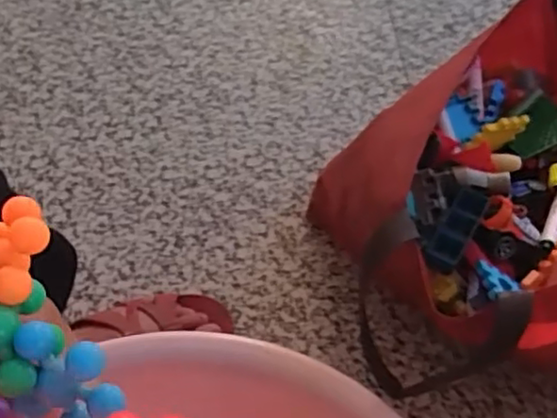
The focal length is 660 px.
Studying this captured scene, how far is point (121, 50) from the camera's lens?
96.7 cm

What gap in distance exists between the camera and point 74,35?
99.6cm

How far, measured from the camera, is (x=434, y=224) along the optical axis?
1.750 ft

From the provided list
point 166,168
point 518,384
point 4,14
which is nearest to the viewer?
point 518,384

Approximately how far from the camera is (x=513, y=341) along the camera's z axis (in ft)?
1.490

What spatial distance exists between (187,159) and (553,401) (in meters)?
0.513

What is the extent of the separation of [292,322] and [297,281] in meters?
0.050

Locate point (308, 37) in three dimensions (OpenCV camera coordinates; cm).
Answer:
(4.3, -24.4, 96.9)

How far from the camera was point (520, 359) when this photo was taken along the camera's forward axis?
70.6 cm

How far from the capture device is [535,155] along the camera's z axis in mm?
615

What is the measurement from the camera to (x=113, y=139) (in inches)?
34.99

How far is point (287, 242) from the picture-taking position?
0.788m

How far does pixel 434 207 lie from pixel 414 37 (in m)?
0.490

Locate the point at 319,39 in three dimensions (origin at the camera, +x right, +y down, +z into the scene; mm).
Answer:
(59, -241, 968)

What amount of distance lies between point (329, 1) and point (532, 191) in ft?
1.759

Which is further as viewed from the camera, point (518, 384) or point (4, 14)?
point (4, 14)

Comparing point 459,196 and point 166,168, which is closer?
point 459,196

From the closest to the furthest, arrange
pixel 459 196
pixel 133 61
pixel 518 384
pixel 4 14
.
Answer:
1. pixel 459 196
2. pixel 518 384
3. pixel 133 61
4. pixel 4 14

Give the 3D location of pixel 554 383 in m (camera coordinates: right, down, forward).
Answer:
(0.292, 0.185, 0.696)

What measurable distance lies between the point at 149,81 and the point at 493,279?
0.595m

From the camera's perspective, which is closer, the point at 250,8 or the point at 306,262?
the point at 306,262

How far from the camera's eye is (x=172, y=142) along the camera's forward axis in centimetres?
87.6

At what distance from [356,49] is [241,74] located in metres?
0.166
